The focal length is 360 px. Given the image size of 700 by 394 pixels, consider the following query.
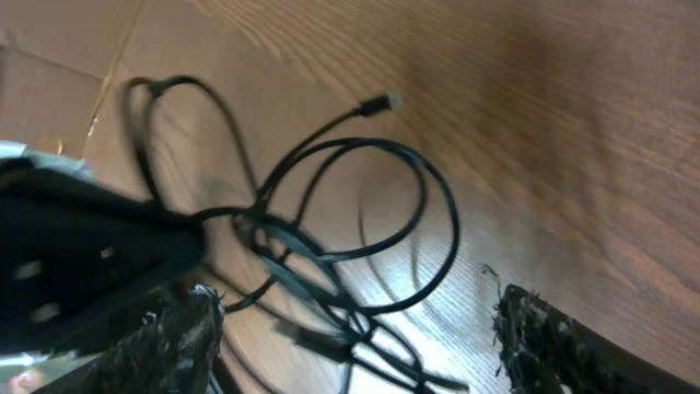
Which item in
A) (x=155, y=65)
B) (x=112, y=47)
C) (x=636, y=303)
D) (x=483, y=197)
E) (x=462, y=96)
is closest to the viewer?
(x=636, y=303)

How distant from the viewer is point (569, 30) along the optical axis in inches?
11.57

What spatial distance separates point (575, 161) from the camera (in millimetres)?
281

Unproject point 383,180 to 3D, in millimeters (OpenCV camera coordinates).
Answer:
(39, -16, 378)

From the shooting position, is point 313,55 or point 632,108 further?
point 313,55

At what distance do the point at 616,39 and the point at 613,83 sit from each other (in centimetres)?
3.5

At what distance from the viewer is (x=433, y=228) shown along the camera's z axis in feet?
1.12

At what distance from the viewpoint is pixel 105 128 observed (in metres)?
0.80

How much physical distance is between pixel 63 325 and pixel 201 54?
56.7 cm

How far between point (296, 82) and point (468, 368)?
38.0cm

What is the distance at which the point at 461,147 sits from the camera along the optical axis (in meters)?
0.33

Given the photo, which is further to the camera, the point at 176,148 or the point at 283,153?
the point at 176,148

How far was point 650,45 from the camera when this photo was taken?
0.862 feet

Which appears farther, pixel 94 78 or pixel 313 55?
pixel 94 78

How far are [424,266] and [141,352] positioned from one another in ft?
0.98

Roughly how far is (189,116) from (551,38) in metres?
0.54

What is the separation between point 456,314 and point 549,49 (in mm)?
244

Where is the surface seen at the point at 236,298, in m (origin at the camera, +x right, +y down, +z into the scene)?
(-0.151, 0.141, 0.486)

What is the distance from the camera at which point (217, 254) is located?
1.711ft

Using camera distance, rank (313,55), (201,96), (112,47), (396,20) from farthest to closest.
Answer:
1. (112,47)
2. (201,96)
3. (313,55)
4. (396,20)

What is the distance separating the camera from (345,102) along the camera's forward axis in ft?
1.37

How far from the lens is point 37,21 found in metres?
0.70

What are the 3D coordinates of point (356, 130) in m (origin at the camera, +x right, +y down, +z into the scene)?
(0.011, -0.073, 0.404)
